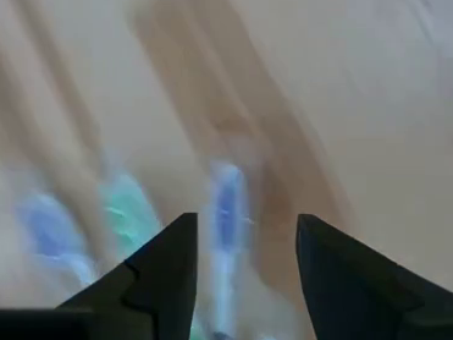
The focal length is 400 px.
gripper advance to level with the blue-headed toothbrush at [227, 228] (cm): 3.8
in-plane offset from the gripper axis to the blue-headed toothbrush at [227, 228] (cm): left by 0.3, down by 2.2
